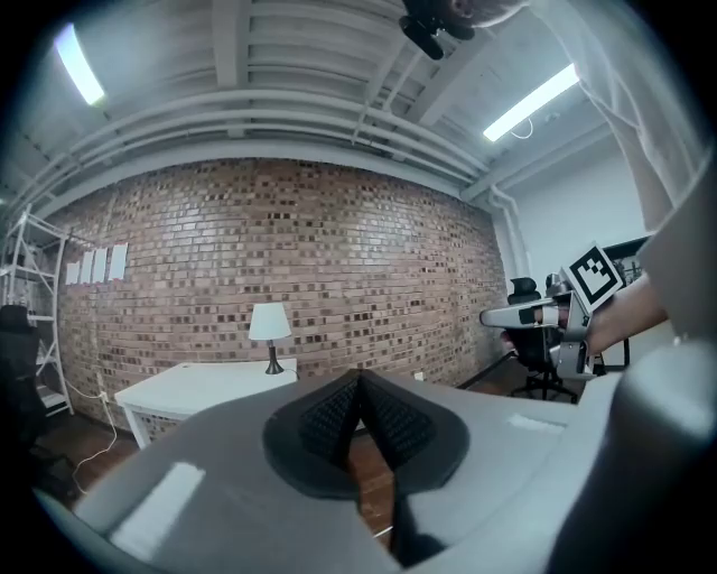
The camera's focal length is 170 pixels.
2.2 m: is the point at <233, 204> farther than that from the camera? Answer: No.
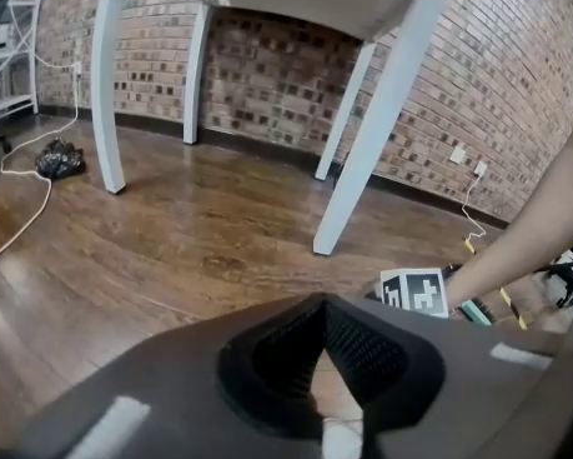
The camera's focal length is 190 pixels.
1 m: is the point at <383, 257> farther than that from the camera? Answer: No.
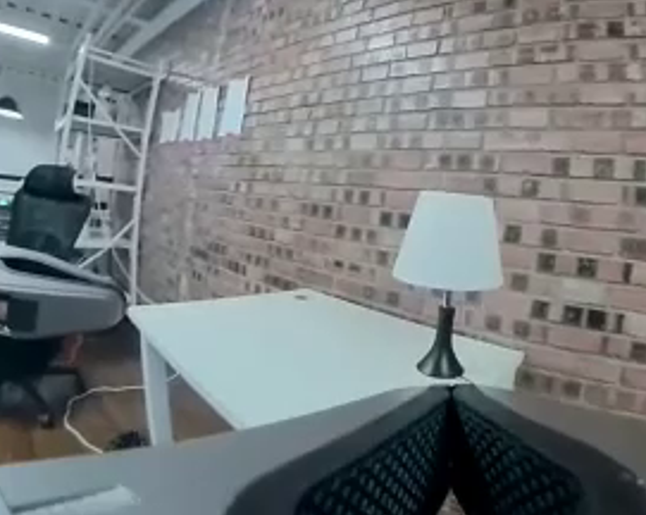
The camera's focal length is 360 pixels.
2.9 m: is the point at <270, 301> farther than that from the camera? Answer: No.
